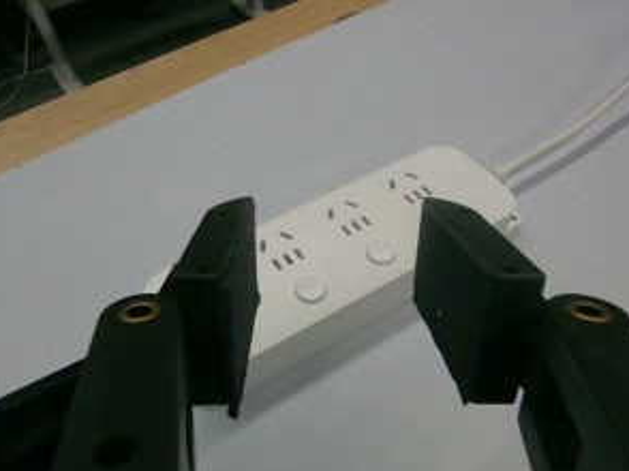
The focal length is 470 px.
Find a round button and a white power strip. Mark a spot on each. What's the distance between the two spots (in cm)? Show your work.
Round button: at (311, 285), depth ≈ 22.6 cm
White power strip: at (334, 251), depth ≈ 24.1 cm
Gap across the image ≈ 2.1 cm
Depth gap = 24.1 − 22.6 = 1.5 cm
Distance = √(gap across the image² + depth gap²) = √(2.1² + 1.5²) = 2.6 cm
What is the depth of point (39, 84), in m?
1.548
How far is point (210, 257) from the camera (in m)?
0.085
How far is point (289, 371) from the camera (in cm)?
23.4
